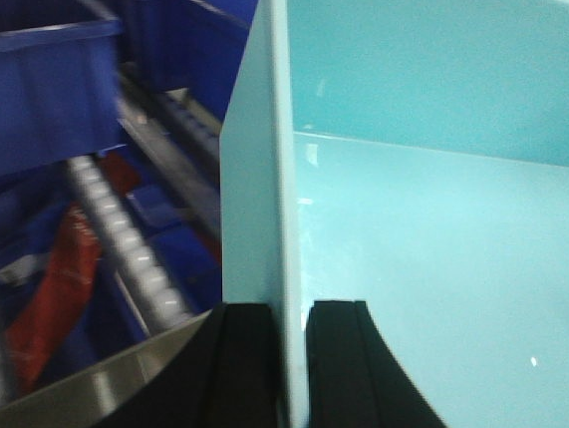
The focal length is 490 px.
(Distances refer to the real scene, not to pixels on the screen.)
1. Let me check the distance from pixel (x=409, y=312) to pixel (x=374, y=134).
That's roughly 9.3 cm.
2. Point to a blue bin, then give the depth in cm.
(x=442, y=224), 25.0 cm
